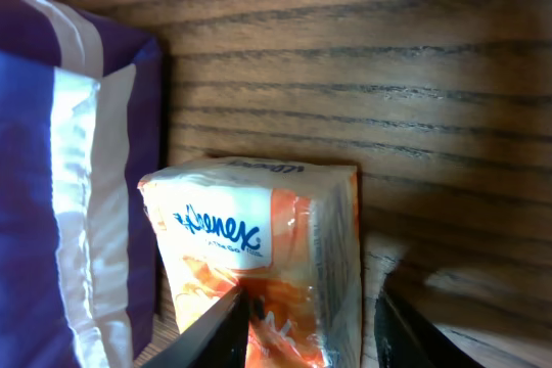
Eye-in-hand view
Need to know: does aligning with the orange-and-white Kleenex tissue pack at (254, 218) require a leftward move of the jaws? yes
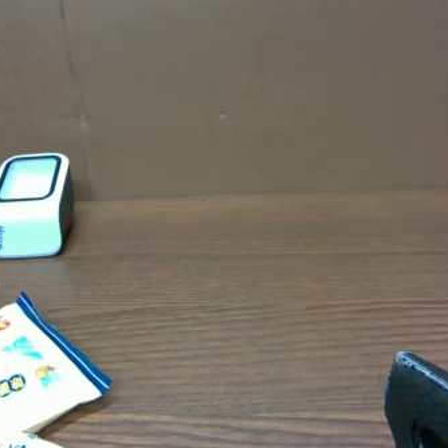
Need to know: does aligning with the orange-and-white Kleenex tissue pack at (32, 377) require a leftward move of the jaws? yes
